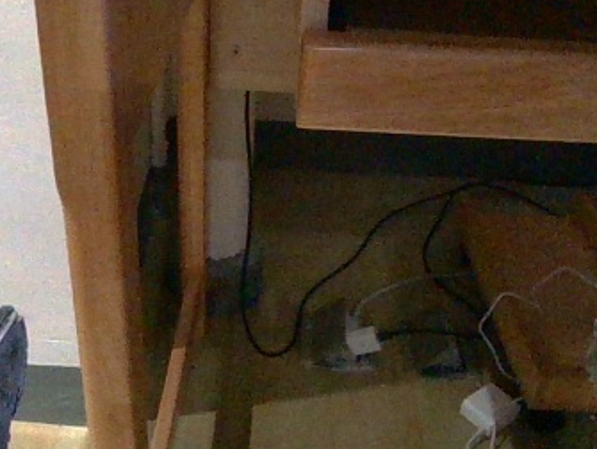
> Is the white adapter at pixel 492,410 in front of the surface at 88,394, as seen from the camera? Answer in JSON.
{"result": false}
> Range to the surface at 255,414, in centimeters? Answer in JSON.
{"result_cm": 97.4}
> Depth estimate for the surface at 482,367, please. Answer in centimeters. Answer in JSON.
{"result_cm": 107.9}
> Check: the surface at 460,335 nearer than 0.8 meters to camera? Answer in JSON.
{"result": false}
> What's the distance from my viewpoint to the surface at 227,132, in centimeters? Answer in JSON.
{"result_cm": 96.0}
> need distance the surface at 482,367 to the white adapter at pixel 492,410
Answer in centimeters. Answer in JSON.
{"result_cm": 9.8}
